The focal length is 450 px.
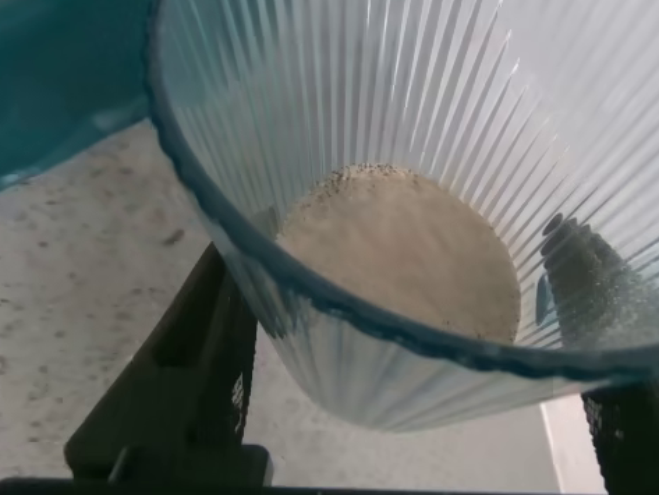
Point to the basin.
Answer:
(13, 92)

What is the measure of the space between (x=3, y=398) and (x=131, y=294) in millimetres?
57

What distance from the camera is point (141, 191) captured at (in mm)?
201

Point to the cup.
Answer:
(488, 149)

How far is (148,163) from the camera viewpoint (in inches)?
7.89

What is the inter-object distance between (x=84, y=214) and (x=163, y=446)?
0.147m

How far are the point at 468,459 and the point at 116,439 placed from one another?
1.781ft

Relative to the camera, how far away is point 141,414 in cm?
7.0

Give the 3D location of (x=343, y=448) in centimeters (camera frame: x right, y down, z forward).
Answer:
(1.1, 15.1, 33.8)

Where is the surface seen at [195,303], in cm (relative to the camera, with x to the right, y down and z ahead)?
(-2.5, 1.1, 8.9)

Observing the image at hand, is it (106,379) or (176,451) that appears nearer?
(176,451)

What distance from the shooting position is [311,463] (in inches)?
12.39

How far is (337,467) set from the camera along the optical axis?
0.338 meters

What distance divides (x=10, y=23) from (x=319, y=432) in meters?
0.274

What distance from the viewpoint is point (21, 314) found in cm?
17.9

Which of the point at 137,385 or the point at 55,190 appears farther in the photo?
the point at 55,190

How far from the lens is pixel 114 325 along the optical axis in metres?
0.203

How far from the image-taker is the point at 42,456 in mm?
193
